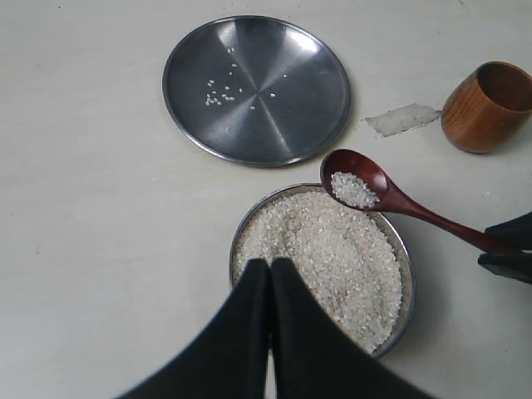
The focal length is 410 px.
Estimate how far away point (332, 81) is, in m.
0.462
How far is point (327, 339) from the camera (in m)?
0.075
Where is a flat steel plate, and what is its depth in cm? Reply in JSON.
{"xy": [258, 87], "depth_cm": 45.2}
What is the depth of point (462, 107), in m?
0.418
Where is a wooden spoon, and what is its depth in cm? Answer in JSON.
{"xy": [359, 185], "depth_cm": 32.4}
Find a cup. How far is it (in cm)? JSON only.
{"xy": [490, 109], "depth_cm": 39.4}
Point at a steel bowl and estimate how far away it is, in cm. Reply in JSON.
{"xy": [242, 243], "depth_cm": 30.5}
